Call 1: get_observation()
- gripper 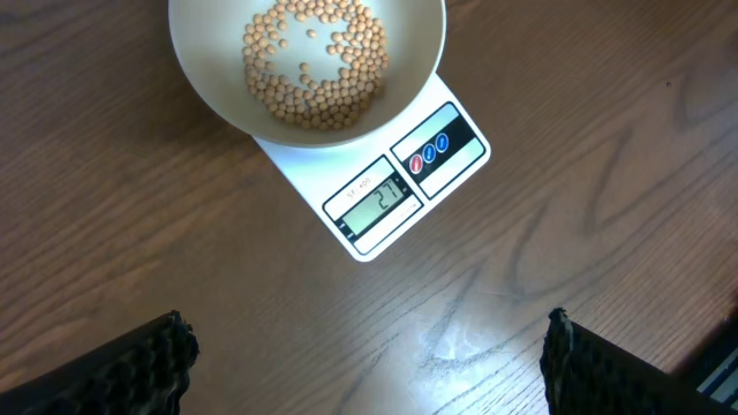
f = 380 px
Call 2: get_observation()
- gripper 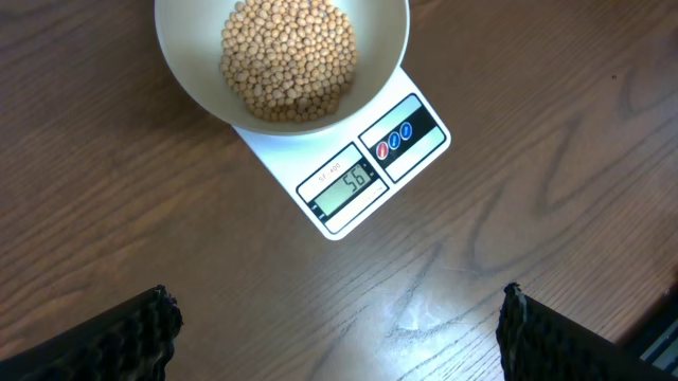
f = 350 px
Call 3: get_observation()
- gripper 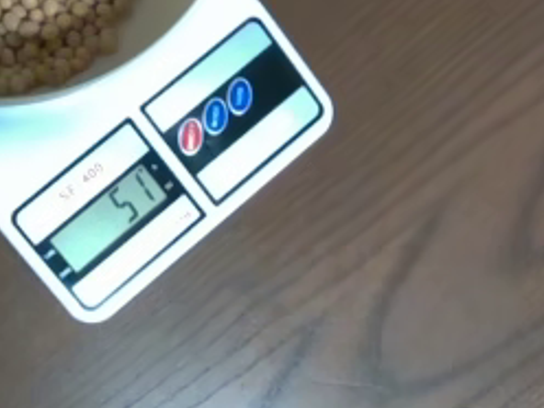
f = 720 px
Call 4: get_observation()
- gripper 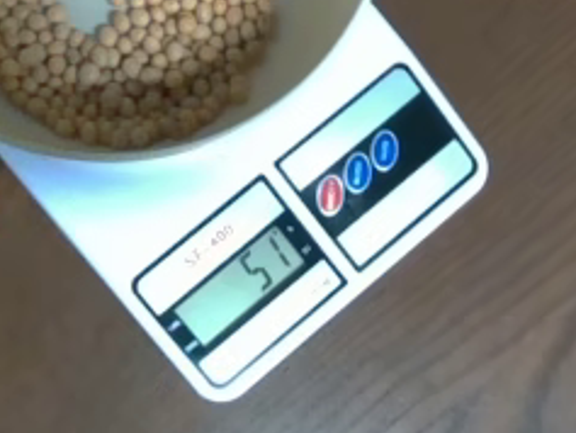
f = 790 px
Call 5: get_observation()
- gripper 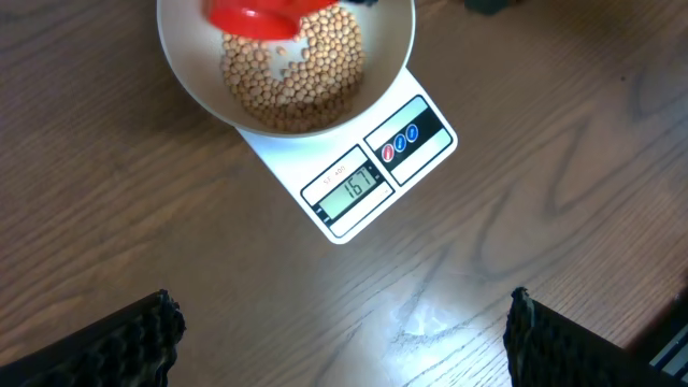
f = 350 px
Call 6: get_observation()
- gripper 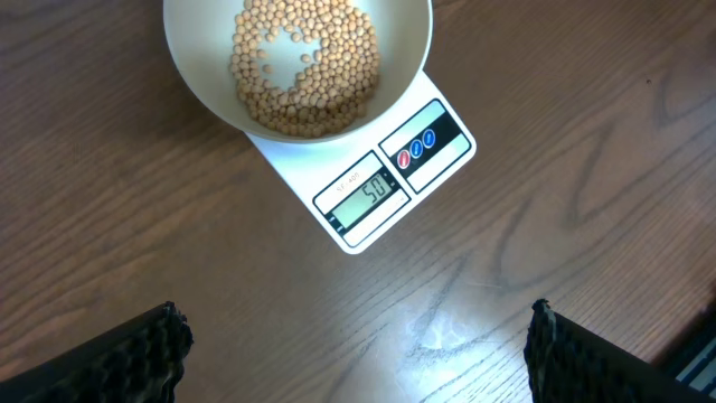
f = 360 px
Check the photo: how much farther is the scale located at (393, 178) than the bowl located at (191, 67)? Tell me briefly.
About 8.3 cm.

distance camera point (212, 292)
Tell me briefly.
31.0 cm or so.

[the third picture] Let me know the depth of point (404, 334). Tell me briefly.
35.6 cm from the camera.

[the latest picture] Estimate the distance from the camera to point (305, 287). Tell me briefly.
About 31.7 cm.

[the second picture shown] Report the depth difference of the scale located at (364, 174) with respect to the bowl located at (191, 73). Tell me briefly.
Around 7.4 cm deeper.

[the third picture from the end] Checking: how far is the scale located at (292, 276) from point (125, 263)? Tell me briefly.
Around 6.6 cm.

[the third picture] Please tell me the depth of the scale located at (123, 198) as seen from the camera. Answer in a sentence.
It's 30.4 cm away.

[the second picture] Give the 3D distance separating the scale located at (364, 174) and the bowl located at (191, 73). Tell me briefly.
Estimated: 16.0 cm.

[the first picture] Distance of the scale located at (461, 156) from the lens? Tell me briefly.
Looks like 32.0 cm.

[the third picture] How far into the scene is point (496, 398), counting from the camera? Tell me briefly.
36.8 cm from the camera.

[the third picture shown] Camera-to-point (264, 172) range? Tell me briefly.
Maybe 32.7 cm.

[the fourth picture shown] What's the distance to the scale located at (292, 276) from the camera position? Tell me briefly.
Estimated at 31.2 cm.

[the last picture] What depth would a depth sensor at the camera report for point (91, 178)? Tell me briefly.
30.7 cm, roughly.

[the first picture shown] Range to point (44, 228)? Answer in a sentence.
The depth is 30.1 cm.

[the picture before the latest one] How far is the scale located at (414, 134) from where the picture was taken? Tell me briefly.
About 31.7 cm from the camera.

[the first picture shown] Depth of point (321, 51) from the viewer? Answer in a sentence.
That's 28.7 cm.

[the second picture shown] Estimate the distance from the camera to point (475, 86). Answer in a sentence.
The depth is 34.3 cm.

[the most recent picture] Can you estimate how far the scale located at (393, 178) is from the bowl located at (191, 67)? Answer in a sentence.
That's roughly 17.2 cm.

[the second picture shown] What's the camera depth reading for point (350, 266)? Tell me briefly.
32.2 cm or so.

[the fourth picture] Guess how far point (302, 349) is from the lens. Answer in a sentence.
I'd estimate 32.4 cm.

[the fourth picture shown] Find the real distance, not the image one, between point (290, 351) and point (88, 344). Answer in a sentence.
They're about 8.1 cm apart.

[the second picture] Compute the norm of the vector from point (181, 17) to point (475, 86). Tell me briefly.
Roughly 26.7 cm.

